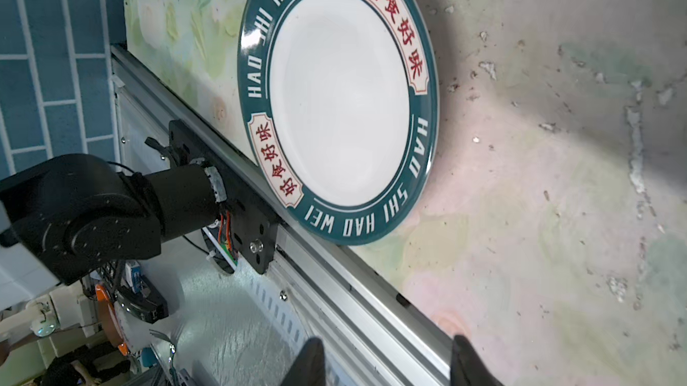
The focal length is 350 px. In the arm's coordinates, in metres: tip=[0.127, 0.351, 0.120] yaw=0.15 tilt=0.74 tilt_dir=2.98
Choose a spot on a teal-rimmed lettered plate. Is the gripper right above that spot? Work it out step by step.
Teal-rimmed lettered plate: pixel (337, 58)
Going straight down, the gripper lands at: (517, 218)
Gap right in the image ≈ -0.122 m
Gap up in the image ≈ 0.071 m
Image right, in the arm's axes = (cos(yaw), sin(yaw)) = (cos(0.15), sin(0.15)) = (0.989, 0.149)
Image up, in the arm's axes = (-sin(yaw), cos(yaw)) = (-0.149, 0.989)
Move = gap right × image right + gap up × image up = -0.122 × (0.989, 0.149) + 0.071 × (-0.149, 0.989) = (-0.131, 0.052) m
New position = tip + move = (0.127, 0.351) + (-0.131, 0.052) = (-0.004, 0.403) m
Distance to move = √((-0.131)² + 0.052²) = 0.141 m
Lined up (within 0.02 m)? 0.141 ≥ 0.02, so no
